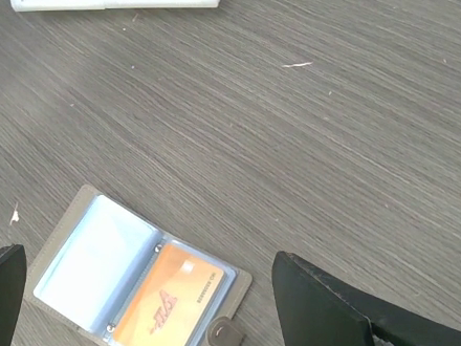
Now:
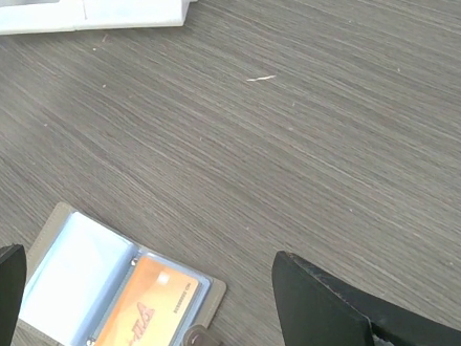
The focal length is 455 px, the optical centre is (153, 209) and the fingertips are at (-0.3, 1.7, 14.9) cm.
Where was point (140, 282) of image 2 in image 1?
[164, 270]
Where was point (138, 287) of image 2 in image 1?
[162, 275]
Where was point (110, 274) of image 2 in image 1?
[133, 260]
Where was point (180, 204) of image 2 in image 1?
[207, 192]
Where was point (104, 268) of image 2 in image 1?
[127, 254]
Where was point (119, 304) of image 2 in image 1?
[141, 290]
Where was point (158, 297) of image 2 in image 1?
[182, 285]
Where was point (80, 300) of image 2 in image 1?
[101, 285]
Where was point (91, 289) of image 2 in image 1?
[113, 275]
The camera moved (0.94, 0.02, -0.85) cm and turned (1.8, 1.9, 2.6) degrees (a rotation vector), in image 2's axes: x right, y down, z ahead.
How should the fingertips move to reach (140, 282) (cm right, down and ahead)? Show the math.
Match in image 1: (164, 270)
Lens distortion: small
With the camera's turn undone = (164, 270) rotated by (-1.8, -1.9, -2.6) degrees = (152, 284)
Shift in x = 152 − 140 = 12 px
Pixels from centre = 152 − 153 = -1 px
Depth = (focal length × move right − pixels from centre × move ahead) ÷ shift = (455 × 0.94 − (-1) × (-0.85)) ÷ 12 = (427.7 − 0.85) ÷ 12 = 426.85 ÷ 12 = 35.6 cm
Right of the camera = (x − centre x) × depth ÷ focal length = (140 − 153) × 35.6 ÷ 455 = -1.0 cm
Down from the camera = (y − centre y) × depth ÷ focal length = (282 − 209) × 35.6 ÷ 455 = 5.7 cm
From the fingertips = (right, down, depth) − fingertips = (-1.0, 5.7, 35.6) − (-0.3, 1.7, 14.9) = (-0.7, 4.0, 20.7) cm
Between the fingers? no
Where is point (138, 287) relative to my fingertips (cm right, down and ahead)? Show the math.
Match in image 1: (162, 275)
Lens distortion: small
With the camera's turn undone = (162, 275) rotated by (-1.8, -1.9, -2.6) degrees = (150, 290)
Shift in x = 150 − 138 = 12 px
Pixels from centre = 150 − 153 = -3 px
Depth = (focal length × move right − pixels from centre × move ahead) ÷ shift = (455 × 0.94 − (-3) × (-0.85)) ÷ 12 = (427.7 − 2.55) ÷ 12 = 425.15 ÷ 12 = 35.4 cm
Right of the camera = (x − centre x) × depth ÷ focal length = (138 − 153) × 35.4 ÷ 455 = -1.2 cm
Down from the camera = (y − centre y) × depth ÷ focal length = (287 − 209) × 35.4 ÷ 455 = 6.1 cm
From the fingertips = (right, down, depth) − fingertips = (-1.2, 6.1, 35.4) − (-0.3, 1.7, 14.9) = (-0.9, 4.4, 20.5) cm
Between the fingers? no
